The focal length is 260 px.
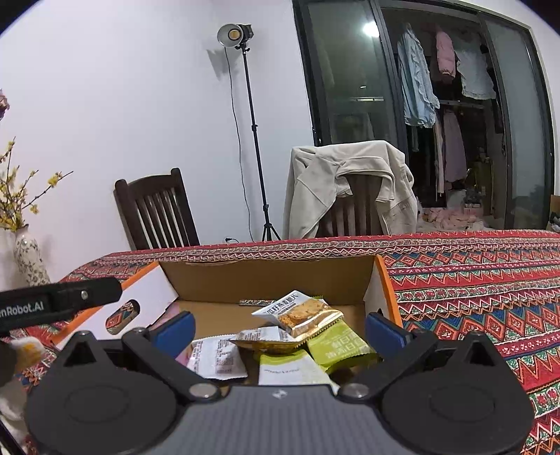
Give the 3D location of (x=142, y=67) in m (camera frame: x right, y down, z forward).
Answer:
(-0.607, -0.817, 0.811)

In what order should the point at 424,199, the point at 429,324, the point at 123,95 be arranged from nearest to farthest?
the point at 429,324 < the point at 123,95 < the point at 424,199

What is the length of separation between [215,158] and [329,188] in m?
0.768

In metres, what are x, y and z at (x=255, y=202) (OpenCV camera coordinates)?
(-0.175, -0.350, 1.785)

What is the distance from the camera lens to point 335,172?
1.026 m

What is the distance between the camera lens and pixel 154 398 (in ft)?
0.157

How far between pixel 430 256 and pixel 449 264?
1.82 inches

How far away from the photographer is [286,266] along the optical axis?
0.328 m

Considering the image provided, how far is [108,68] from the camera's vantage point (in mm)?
627

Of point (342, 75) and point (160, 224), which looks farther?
point (342, 75)

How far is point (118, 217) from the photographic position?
30.93 inches

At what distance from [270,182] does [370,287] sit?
1555 millimetres

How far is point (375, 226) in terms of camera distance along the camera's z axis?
107.1 cm

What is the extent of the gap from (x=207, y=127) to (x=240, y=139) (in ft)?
1.039

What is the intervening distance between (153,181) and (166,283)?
2.379 feet

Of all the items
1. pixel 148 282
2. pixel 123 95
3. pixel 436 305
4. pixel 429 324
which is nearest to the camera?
pixel 429 324

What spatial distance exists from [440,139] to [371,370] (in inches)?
126.69

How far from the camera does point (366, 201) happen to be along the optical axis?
1.049 meters

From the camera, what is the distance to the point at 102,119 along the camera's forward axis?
66.5 centimetres

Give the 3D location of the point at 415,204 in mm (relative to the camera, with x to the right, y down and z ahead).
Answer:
(572, -204, 985)

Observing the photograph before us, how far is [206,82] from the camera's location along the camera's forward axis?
1319 mm

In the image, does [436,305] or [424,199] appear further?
[424,199]

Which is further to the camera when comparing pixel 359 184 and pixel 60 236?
pixel 359 184
